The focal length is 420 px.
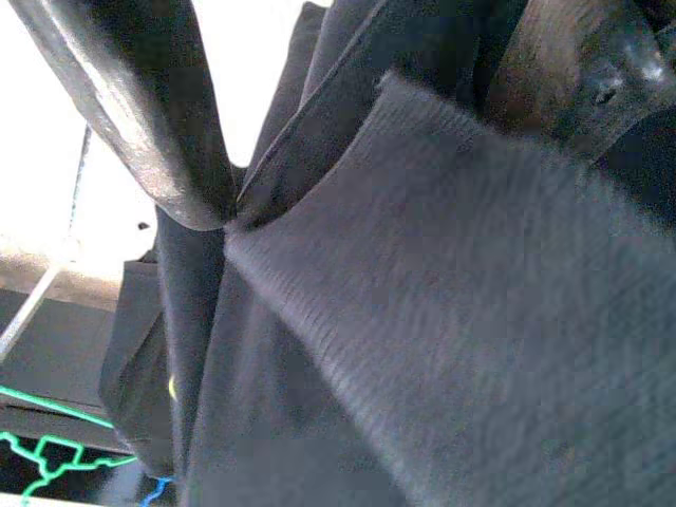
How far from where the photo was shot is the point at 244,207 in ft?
0.301

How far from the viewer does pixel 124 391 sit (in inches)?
27.59

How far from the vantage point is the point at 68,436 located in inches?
31.99

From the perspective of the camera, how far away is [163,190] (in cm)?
7.2

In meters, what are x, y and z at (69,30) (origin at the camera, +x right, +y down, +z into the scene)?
(-0.036, -0.031, 0.056)

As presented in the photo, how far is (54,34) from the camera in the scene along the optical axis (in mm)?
56

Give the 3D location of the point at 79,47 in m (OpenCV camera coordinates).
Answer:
(-0.035, -0.029, 0.056)

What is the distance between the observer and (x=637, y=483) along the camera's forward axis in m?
0.073

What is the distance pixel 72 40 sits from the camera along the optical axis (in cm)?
5.6

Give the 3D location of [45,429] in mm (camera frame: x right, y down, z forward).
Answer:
(-560, 323, 795)

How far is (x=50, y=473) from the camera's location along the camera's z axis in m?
0.779

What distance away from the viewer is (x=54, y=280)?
0.904 metres
